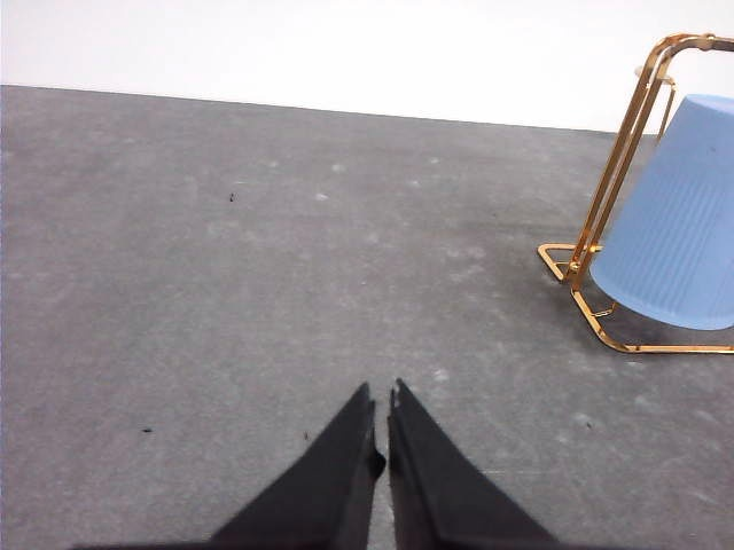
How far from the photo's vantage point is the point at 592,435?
0.883ft

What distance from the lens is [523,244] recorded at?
17.13 inches

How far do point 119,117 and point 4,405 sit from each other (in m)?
0.427

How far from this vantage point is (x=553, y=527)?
0.732ft

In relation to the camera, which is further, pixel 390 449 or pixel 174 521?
pixel 174 521

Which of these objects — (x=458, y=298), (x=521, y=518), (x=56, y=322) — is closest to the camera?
(x=521, y=518)

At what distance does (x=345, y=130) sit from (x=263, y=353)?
40.9 centimetres

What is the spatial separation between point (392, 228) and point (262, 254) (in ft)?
0.374

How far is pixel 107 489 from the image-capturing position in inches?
8.47

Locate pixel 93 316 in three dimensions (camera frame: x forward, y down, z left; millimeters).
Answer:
(302, 25, 166)

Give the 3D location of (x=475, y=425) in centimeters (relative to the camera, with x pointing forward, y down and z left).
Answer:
(26.6, 7.7, -4.8)

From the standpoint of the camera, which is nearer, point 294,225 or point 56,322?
point 56,322

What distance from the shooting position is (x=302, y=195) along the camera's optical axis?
0.470 m

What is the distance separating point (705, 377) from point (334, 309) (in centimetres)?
23.1

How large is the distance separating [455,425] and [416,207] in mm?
249

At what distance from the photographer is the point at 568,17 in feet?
2.155

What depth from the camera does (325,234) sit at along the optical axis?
414 mm

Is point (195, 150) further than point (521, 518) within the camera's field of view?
Yes

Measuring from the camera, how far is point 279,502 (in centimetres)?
7.7

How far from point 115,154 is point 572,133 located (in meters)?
0.571

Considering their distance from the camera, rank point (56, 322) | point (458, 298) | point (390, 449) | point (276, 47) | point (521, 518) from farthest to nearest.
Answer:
1. point (276, 47)
2. point (458, 298)
3. point (56, 322)
4. point (390, 449)
5. point (521, 518)

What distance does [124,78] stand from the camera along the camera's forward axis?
65.5cm

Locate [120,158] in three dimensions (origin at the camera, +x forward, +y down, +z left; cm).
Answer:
(49.0, -10.8, 24.4)
